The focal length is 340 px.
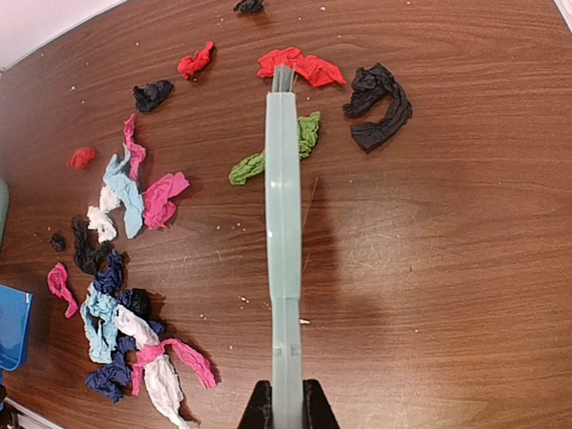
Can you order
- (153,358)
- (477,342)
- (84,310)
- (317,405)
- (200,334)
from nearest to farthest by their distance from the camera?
1. (317,405)
2. (477,342)
3. (153,358)
4. (200,334)
5. (84,310)

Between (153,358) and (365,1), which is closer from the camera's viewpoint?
(153,358)

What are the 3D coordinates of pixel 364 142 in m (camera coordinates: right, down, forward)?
(0.073, -0.067, 0.303)

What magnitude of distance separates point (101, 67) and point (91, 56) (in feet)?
0.174

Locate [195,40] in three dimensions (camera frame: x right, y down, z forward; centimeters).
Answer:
(-12.0, -23.4, 39.9)

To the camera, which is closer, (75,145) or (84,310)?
(84,310)

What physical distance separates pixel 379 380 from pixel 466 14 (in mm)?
413

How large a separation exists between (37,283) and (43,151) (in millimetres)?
213

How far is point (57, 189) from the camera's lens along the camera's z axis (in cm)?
41.0

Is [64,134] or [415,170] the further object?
[64,134]

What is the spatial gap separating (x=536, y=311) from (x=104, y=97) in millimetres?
592

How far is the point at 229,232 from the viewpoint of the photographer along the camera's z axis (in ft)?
1.075

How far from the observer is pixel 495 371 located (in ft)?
0.783

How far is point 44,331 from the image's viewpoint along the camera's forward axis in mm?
369

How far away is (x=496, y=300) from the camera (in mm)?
253

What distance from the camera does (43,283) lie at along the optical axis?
0.384 metres

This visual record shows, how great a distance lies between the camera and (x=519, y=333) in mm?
240

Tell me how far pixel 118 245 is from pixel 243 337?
0.185 metres

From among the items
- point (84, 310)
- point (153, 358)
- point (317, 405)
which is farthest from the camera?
point (84, 310)

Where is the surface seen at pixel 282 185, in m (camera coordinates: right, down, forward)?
(-0.001, -0.009, 0.100)

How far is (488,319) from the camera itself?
0.824ft

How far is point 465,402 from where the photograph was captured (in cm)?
23.9

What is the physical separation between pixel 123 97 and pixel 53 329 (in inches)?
13.33
